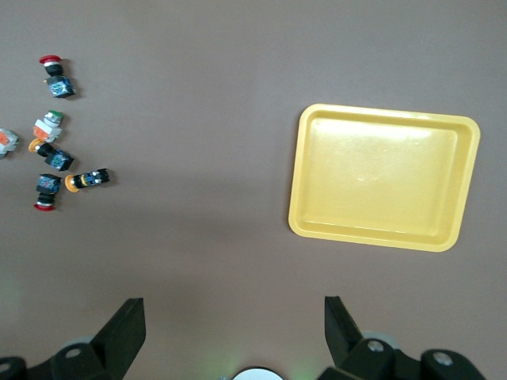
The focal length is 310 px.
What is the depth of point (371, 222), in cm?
63.5
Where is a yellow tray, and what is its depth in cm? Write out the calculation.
Pixel: (385, 179)
Opposite edges: (294, 166), (469, 186)
Size in the image = sqrt((469 - 294)^2 + (186 - 166)^2) = 176 px
Real size: about 33.9 cm
Depth = focal length * real size / size in the image = 310 * 33.9 / 176 = 59.7 cm
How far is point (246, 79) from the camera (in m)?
0.611
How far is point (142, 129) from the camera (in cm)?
64.9
